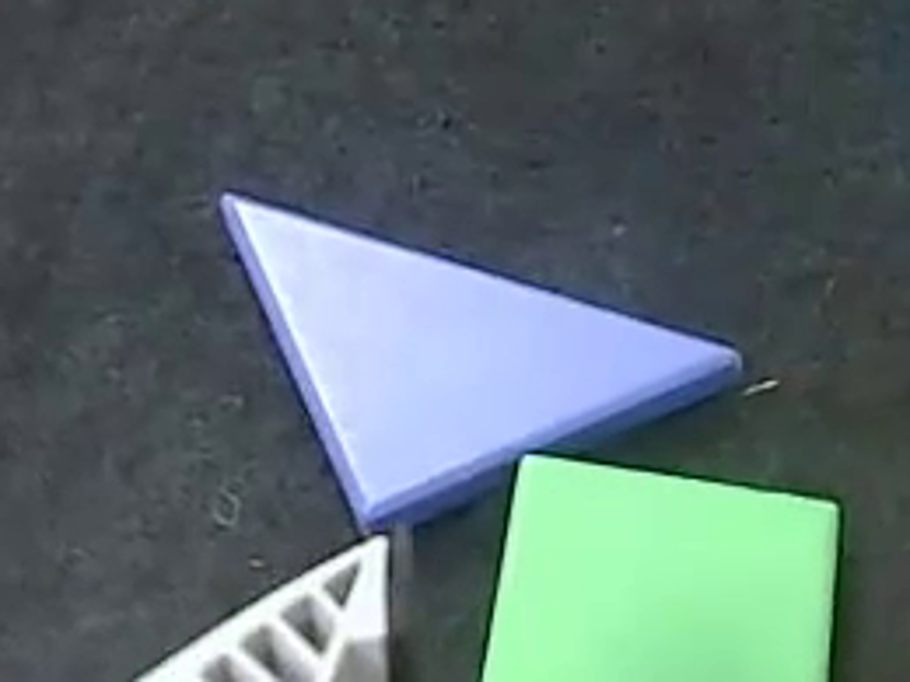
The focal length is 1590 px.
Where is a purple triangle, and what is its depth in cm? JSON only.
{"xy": [456, 365], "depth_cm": 18.0}
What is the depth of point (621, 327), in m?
0.18
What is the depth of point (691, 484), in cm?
16.9
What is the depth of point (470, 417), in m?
0.18
